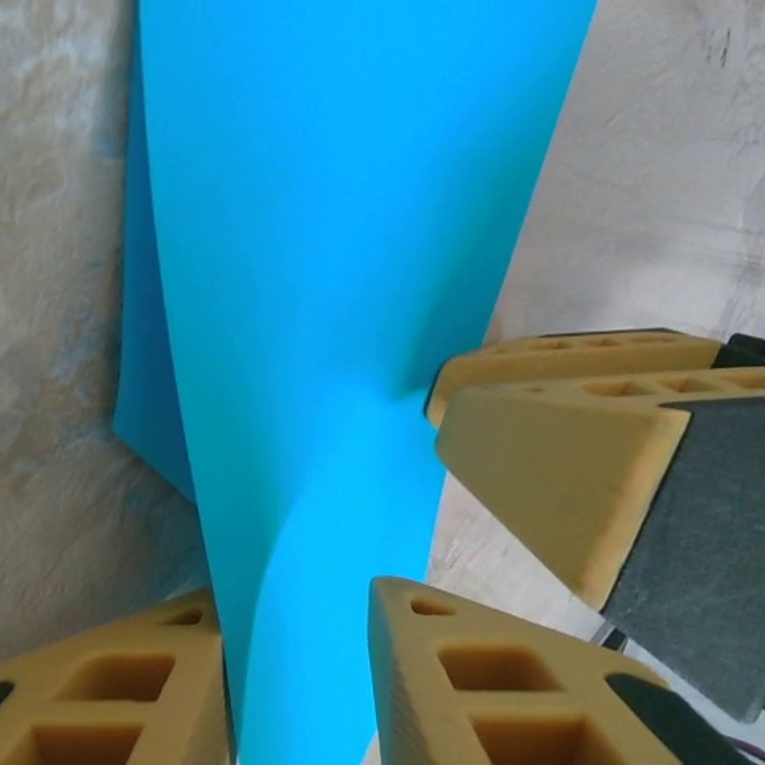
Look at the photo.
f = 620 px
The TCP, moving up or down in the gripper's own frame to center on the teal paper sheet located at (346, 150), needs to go 0.06m up.
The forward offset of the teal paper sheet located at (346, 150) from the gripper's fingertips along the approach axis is 0.03m.
